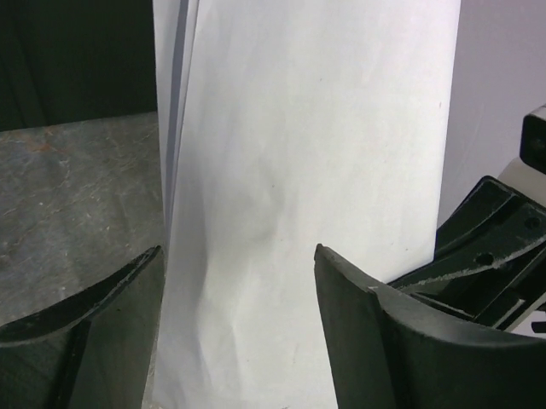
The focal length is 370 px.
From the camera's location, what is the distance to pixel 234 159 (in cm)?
17.0

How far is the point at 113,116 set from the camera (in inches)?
13.22

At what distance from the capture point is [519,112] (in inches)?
26.74

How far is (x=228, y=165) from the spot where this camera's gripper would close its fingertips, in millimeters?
43

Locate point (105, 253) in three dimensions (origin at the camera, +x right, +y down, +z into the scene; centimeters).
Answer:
(-15.1, 4.4, 32.0)

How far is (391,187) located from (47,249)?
0.256 m

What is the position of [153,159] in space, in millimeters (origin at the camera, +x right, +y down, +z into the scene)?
(-125, -47, 375)

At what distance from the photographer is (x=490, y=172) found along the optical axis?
72.0 cm

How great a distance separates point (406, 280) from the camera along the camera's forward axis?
9.01 inches

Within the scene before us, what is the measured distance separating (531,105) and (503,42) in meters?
0.119

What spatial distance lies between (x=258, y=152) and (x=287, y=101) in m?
0.026

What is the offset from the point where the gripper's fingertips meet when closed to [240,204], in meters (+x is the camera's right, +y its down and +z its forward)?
(-0.002, -0.019, 0.030)

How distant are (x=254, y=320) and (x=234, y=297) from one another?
0.069 ft

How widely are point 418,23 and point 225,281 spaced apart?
153 mm

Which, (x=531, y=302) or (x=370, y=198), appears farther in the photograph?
(x=531, y=302)

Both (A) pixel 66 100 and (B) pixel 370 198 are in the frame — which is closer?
(B) pixel 370 198

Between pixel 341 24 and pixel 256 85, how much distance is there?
45 millimetres

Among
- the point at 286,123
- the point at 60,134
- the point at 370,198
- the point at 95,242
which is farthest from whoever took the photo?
the point at 95,242

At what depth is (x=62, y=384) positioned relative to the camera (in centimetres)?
6.1

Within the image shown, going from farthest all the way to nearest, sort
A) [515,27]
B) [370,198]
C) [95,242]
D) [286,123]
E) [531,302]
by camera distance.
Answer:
[515,27] > [95,242] > [531,302] > [370,198] > [286,123]

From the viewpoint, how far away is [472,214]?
0.248 metres

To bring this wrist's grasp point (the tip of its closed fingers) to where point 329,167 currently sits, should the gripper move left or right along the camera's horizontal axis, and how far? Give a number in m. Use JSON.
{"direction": "right", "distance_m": 0.041}

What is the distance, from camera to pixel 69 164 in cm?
29.7

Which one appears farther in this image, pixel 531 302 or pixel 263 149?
pixel 531 302

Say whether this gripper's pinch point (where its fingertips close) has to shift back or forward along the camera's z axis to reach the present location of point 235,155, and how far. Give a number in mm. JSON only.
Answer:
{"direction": "forward", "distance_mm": 21}

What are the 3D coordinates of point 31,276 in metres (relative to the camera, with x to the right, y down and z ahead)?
(-0.183, 0.055, 0.265)

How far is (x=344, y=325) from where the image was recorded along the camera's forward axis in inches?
4.21
